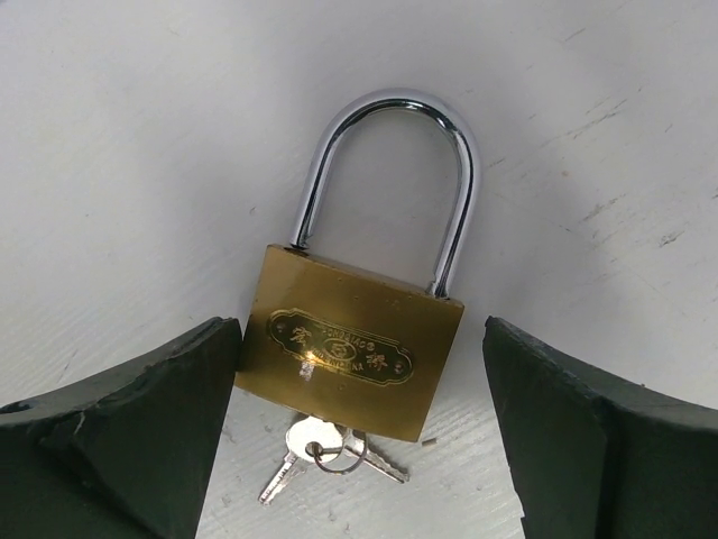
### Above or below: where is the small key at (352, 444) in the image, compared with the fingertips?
below

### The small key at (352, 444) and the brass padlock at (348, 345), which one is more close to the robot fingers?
the brass padlock

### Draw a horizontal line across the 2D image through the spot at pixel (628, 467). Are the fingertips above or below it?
above

